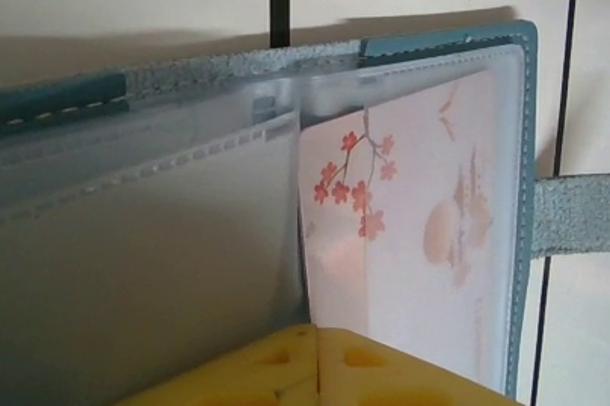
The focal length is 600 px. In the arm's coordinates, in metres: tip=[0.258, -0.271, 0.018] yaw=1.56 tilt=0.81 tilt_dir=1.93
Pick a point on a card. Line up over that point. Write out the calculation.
Card: at (396, 174)
Spot straight below the gripper: (275, 336)
Gap right in the picture ~ 0.020 m
Gap up in the picture ~ 0.026 m
Picture right, in the arm's axes = (cos(yaw), sin(yaw)) = (cos(1.56), sin(1.56)) = (0.011, 1.000)
Picture up, in the arm's axes = (-sin(yaw), cos(yaw)) = (-1.000, 0.011)
Move = gap right * picture right + gap up * picture up = 0.020 * (0.011, 1.000) + 0.026 * (-1.000, 0.011) = (-0.026, 0.020) m
Target = tip + move = (0.258, -0.271) + (-0.026, 0.020) = (0.232, -0.251) m
Distance to move = sqrt((-0.026)**2 + 0.020**2) = 0.033 m
Already lined up (within 0.02 m)? 0.033 >= 0.02, so no
